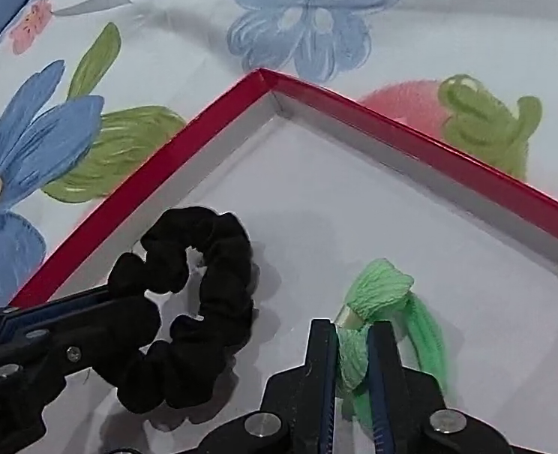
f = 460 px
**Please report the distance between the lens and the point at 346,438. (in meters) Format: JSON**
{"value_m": 0.127}

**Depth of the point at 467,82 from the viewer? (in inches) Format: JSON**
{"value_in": 7.0}

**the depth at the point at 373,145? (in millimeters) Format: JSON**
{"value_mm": 185}

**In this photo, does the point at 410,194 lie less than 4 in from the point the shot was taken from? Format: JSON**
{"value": false}

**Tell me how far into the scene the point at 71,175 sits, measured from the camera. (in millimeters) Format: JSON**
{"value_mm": 274}

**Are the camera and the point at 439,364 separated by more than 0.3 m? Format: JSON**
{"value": false}

